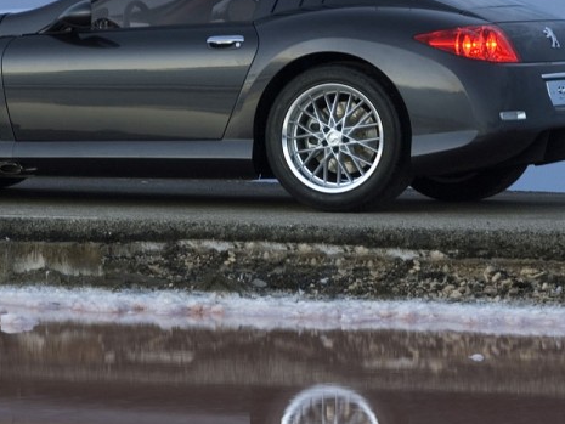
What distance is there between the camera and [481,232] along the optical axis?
14.5 meters

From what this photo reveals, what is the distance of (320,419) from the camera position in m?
10.1

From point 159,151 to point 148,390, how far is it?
5943 millimetres

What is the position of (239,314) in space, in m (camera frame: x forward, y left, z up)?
(13.86, 0.16, -0.38)

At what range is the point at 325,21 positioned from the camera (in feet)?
54.3

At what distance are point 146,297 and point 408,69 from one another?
2.31m

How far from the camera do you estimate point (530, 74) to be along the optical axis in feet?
53.7

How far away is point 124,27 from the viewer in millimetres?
17080

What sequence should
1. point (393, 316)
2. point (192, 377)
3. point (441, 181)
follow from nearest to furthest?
point (192, 377), point (393, 316), point (441, 181)

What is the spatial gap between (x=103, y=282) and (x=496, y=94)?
7.13 ft

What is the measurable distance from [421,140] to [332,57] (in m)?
0.63

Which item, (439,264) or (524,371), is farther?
(439,264)

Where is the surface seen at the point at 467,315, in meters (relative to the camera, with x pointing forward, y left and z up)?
(13.67, -0.68, -0.38)

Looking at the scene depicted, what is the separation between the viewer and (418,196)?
66.3 feet

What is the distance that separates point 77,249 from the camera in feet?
49.0

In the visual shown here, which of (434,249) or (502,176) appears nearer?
(434,249)

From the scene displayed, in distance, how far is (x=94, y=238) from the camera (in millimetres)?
14999

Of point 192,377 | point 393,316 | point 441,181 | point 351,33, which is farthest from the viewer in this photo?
point 441,181

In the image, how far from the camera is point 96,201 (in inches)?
750

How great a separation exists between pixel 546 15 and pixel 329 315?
408 cm

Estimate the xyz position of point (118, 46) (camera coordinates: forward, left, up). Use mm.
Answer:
(16875, 748, 754)

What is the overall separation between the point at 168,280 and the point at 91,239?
0.42 meters
